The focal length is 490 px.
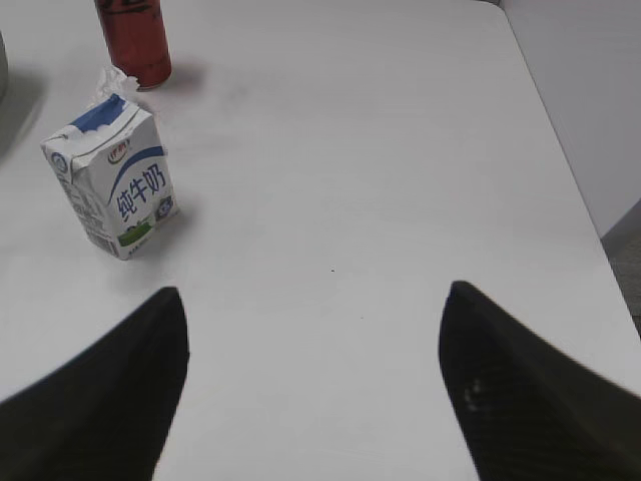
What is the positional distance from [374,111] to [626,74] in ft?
0.760

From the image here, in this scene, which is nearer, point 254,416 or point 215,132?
point 254,416

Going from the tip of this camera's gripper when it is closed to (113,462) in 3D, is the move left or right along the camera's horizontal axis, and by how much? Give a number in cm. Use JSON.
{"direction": "left", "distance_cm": 3.3}

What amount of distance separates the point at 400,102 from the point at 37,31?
43.6cm

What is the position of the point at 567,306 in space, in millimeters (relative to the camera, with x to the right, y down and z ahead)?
(195, 67, 395)

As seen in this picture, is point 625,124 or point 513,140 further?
point 513,140

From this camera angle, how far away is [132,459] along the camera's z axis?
0.290 feet

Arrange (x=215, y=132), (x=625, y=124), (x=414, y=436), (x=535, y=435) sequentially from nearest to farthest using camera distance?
1. (x=535, y=435)
2. (x=414, y=436)
3. (x=625, y=124)
4. (x=215, y=132)

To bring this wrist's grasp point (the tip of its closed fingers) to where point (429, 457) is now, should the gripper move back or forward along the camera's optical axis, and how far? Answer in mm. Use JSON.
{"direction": "forward", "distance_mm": 195}

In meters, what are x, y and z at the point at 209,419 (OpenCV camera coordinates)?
(-0.074, 0.129, 0.325)

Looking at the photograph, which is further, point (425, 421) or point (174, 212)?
point (174, 212)

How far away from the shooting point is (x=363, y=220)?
438mm

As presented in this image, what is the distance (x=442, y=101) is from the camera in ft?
1.812

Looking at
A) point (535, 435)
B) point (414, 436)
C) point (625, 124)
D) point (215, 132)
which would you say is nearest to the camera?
point (535, 435)

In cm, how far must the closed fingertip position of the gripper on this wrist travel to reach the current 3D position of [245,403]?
23.8

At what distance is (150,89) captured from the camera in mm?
534

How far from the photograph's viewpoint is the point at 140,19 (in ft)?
1.578

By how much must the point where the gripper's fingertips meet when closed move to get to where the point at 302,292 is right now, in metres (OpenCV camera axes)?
(-0.015, 0.030, 0.267)

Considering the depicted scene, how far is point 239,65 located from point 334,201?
22.9 centimetres

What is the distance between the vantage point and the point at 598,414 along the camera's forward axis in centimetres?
6.8

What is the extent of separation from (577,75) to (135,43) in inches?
17.45

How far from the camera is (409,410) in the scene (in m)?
0.335

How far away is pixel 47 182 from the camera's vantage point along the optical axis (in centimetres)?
44.4

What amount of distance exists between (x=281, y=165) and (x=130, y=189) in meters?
0.153

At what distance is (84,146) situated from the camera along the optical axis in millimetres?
331

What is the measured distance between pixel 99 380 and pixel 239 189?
37.9cm

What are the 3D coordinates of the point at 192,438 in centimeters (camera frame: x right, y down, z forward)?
(-8.3, 13.8, 31.7)
